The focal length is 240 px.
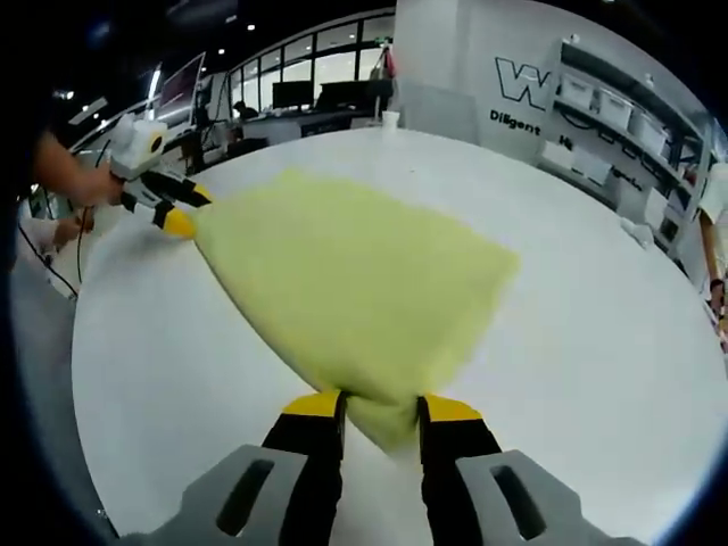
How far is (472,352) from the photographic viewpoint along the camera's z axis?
0.457 feet

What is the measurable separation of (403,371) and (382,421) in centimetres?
3.0

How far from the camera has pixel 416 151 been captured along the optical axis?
1.745 ft

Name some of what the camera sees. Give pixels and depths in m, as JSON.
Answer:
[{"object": "garment", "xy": [353, 273], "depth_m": 0.177}]

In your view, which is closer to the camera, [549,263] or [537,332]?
[537,332]

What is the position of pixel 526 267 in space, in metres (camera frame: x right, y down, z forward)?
(0.152, -0.017, 0.213)

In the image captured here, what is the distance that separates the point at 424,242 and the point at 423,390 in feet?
0.45

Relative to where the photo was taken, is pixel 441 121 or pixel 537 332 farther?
pixel 441 121

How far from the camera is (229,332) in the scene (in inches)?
5.54

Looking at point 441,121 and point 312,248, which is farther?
point 441,121

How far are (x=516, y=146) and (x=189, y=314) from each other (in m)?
2.65

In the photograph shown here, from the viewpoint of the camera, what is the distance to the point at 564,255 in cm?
24.3

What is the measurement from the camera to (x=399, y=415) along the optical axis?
4.14 inches

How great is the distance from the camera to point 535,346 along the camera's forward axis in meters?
0.15

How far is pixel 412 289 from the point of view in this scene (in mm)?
169

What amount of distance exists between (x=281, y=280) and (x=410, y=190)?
0.776 feet

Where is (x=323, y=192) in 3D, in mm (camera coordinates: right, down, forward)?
(-72, -120, 296)

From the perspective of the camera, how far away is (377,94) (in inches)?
75.86
